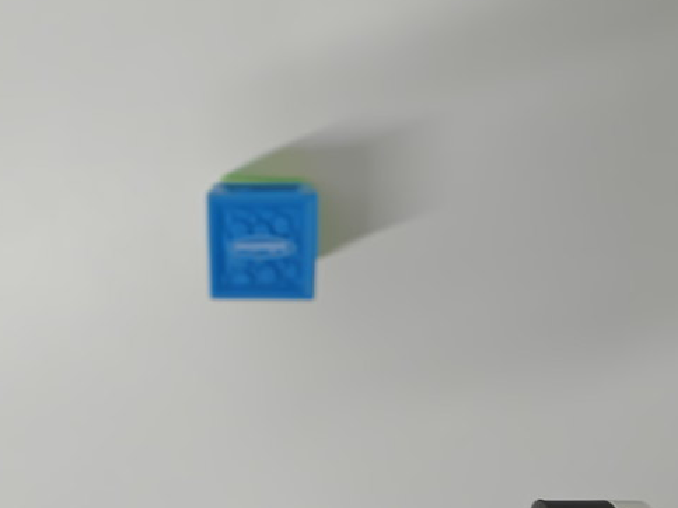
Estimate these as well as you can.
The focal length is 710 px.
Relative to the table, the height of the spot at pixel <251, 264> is 10 cm.
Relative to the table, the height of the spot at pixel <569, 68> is 0 cm.
